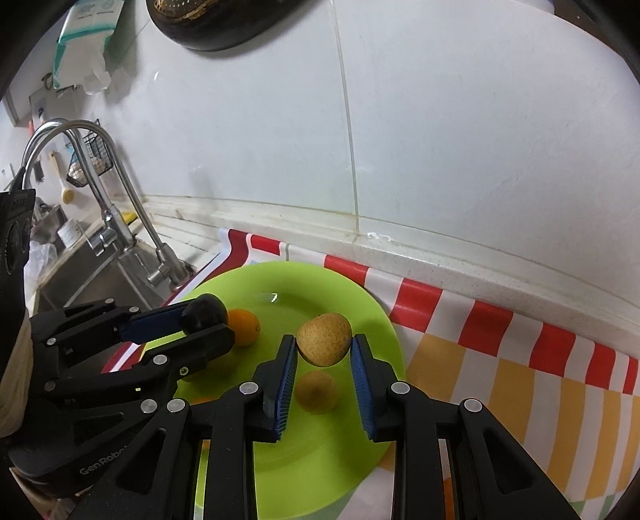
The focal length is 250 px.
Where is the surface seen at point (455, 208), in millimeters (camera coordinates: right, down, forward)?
(94, -48, 154)

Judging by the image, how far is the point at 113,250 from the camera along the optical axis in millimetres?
395

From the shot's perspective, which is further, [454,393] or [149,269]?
[149,269]

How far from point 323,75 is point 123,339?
21.2cm

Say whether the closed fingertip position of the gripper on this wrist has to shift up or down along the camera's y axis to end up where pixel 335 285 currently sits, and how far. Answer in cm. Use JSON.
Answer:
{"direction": "up", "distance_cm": 2.8}

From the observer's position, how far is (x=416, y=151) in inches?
5.58

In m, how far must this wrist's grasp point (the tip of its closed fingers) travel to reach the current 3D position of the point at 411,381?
0.077

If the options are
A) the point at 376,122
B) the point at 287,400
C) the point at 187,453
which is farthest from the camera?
the point at 376,122

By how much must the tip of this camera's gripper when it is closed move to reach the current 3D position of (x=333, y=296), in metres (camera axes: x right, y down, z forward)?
(0.007, -0.020, 0.073)

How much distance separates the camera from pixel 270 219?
10.00 inches

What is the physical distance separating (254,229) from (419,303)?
0.611ft

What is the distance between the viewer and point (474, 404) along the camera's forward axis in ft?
0.210

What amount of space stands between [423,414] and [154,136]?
1.433 ft

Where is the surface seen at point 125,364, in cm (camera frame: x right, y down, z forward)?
(-21.2, 9.5, 18.7)

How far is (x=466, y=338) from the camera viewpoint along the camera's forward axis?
169mm

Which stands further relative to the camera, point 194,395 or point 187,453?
point 194,395

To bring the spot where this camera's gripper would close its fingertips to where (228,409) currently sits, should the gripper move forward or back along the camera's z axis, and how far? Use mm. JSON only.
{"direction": "back", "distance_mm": 63}

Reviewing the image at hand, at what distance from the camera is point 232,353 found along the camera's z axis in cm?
18.5

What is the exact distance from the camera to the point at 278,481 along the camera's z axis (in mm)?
106

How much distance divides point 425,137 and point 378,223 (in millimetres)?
84

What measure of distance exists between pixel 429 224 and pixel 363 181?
0.061m

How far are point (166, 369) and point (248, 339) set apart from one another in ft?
0.315

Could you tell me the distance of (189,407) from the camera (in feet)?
0.214

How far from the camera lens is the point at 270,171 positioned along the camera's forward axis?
0.712 ft

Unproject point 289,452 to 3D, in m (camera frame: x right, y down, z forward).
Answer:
(-0.022, 0.111, 0.125)

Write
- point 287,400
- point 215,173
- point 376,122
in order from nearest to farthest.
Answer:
point 287,400
point 376,122
point 215,173
